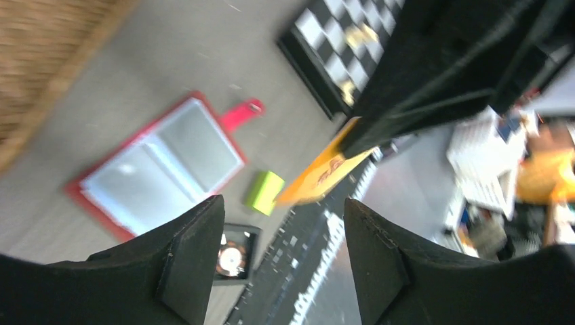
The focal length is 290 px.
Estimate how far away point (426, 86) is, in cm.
12.2
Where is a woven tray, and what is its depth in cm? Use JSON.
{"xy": [54, 32], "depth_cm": 24.0}
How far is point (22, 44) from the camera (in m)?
0.228
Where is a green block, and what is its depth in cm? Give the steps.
Position in the image: (266, 187)
Edges: (257, 209), (273, 173)
Size in pixels = sqrt((273 - 257)**2 + (209 - 173)**2) = 39 px
Real size ~ 5.0 cm
Distance = focal length * real size / size in pixels = 290 * 5.0 / 39 = 37.2 cm
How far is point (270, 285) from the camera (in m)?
0.406
